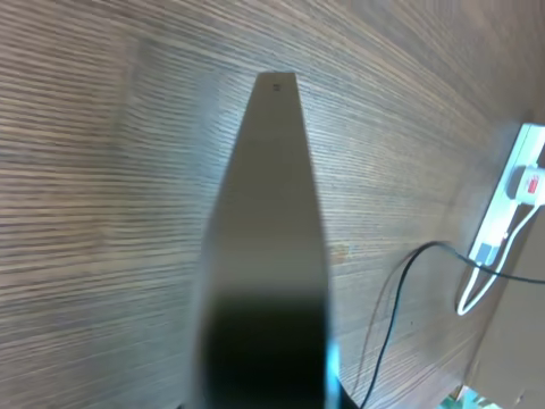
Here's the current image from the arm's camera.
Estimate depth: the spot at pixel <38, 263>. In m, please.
It's 0.133 m away.
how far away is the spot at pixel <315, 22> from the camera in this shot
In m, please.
0.185 m, roughly.
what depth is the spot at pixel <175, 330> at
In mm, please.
Roughly 189 mm from the viewpoint.
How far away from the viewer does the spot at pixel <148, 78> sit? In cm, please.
Maybe 13.9 cm.
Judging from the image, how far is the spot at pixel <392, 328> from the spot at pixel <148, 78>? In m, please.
It's about 0.367 m.
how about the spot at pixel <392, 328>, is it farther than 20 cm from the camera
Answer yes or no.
Yes.
